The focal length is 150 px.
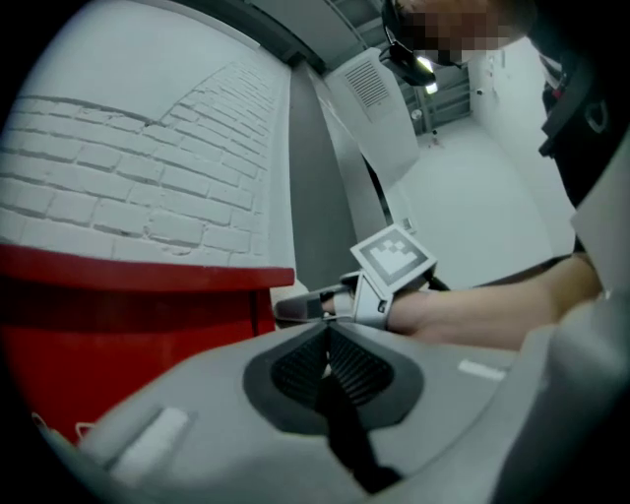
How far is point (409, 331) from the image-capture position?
101 mm

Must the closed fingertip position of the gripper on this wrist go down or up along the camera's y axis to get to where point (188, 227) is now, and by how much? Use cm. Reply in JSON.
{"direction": "up", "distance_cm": 11.1}

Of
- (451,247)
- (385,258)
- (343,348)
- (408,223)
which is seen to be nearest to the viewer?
(343,348)

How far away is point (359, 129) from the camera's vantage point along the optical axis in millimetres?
1634

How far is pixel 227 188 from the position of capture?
42.4 centimetres

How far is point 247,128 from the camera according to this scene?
1.834 ft

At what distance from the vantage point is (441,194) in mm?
1903

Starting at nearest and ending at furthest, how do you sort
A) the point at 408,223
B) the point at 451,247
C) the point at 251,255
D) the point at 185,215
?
the point at 185,215 < the point at 251,255 < the point at 451,247 < the point at 408,223

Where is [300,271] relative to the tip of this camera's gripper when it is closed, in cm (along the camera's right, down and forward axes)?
(-5.6, 0.0, 26.4)

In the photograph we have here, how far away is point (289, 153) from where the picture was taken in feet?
1.77

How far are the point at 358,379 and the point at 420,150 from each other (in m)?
3.39

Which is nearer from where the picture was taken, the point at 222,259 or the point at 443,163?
the point at 222,259

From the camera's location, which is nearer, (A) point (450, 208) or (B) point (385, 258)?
(B) point (385, 258)

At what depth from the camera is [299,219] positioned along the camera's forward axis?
1.351 ft

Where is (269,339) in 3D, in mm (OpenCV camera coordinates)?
(-30, 53, 78)

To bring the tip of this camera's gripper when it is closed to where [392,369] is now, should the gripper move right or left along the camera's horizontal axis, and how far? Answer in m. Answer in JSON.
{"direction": "right", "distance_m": 0.022}

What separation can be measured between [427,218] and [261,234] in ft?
8.21

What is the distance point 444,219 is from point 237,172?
262.1cm

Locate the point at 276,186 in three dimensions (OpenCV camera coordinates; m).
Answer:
(-0.167, -0.247, 0.534)

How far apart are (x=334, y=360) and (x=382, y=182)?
2958 millimetres

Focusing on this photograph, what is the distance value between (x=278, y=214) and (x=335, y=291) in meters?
0.40

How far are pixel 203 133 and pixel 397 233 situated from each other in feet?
2.26

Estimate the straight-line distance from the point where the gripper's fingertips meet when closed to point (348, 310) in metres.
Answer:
0.03

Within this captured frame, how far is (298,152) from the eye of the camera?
0.50m

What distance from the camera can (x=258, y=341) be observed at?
0.07 m

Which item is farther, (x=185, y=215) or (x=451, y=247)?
(x=451, y=247)

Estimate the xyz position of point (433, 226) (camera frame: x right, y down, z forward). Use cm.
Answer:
(176.9, -36.4, 195.2)
